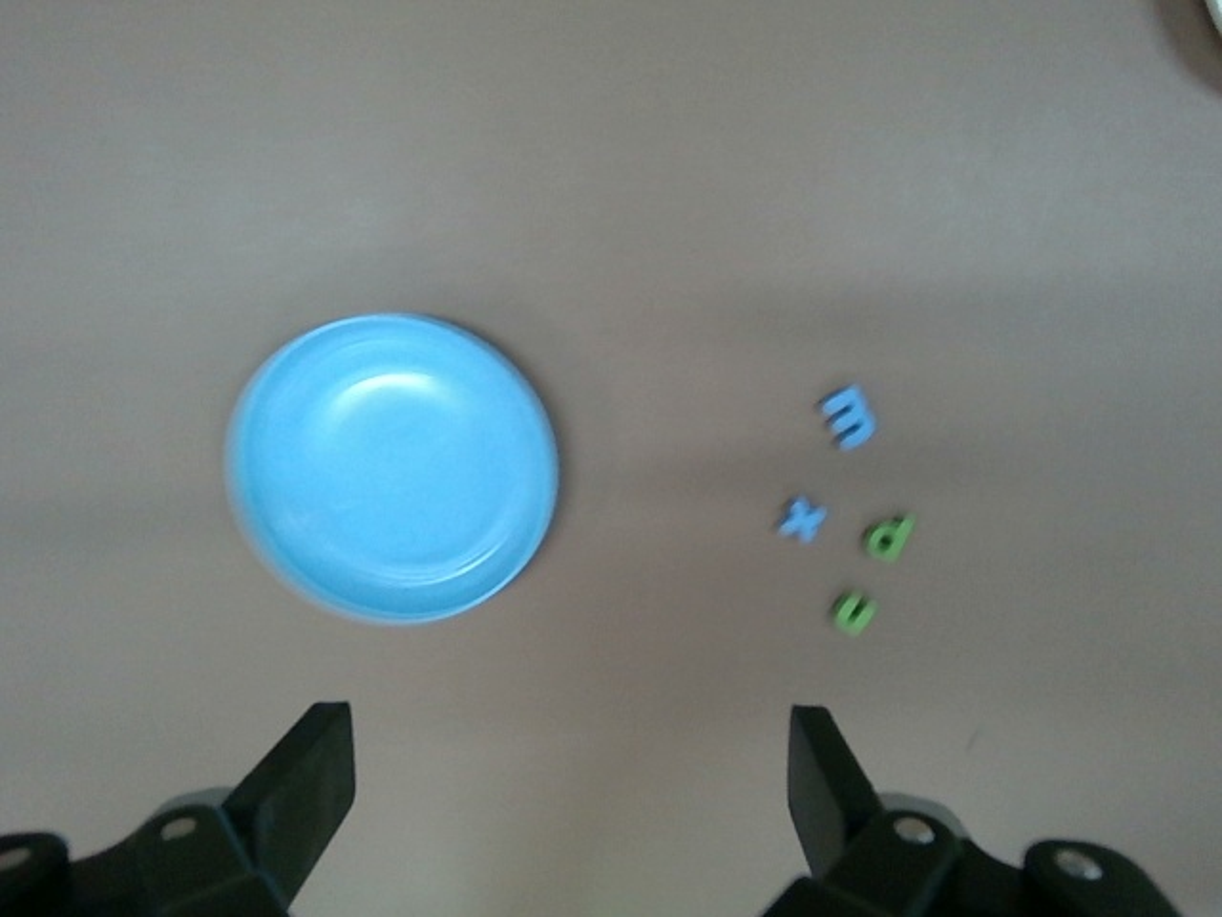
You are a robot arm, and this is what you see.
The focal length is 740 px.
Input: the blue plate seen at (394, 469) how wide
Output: 0.201 m
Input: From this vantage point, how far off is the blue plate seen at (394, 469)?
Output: 0.483 m
